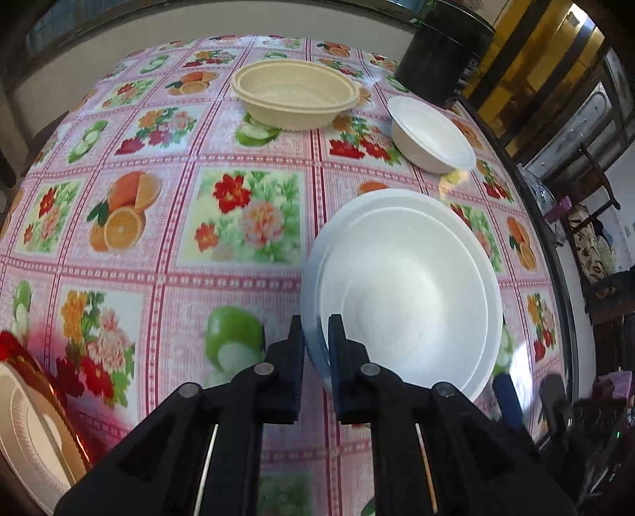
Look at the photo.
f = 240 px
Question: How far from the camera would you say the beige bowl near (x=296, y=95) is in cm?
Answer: 27.3 centimetres.

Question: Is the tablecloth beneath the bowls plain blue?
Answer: No, the tablecloth is mainly pink and white, with a pattern of flowers and fruit.

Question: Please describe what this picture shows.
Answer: The picture shows a black gripper reaching over a table covered with a floral and fruit-patterned cloth, on which several white and cream bowls and a black container are placed.

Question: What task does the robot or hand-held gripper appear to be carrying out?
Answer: The gripper appears to be handling or arranging bowls on a table.

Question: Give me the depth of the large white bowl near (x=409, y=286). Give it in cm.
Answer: I'd say 17.0 centimetres.

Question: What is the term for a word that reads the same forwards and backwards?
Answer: A palindrome

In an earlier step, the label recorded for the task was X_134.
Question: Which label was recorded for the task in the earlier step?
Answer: X_134

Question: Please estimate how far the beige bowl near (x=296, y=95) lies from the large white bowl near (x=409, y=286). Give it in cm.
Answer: The distance is about 27.9 centimetres.

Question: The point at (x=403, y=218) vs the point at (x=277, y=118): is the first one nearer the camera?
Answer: Yes

